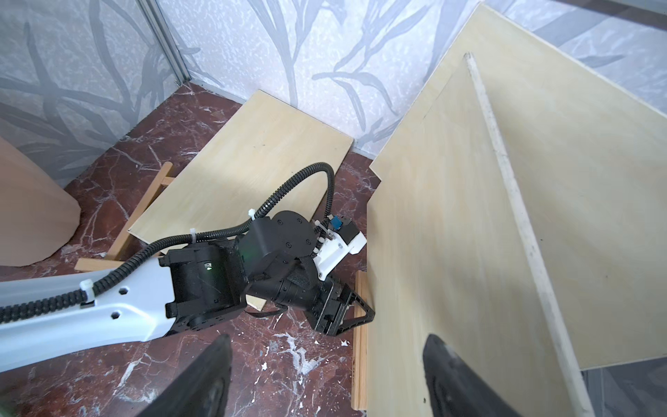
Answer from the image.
<question>For alignment with the board at (587, 138), is a rightward move of the end effector required? Yes or no?</question>
<answer>yes</answer>
<question>How far forward until the jaws are level with the board at (587, 138)? Use meters. Reply in plain English.</question>
<answer>The along-axis distance from the fingertips to the board at (587, 138) works out to 0.240 meters.</answer>
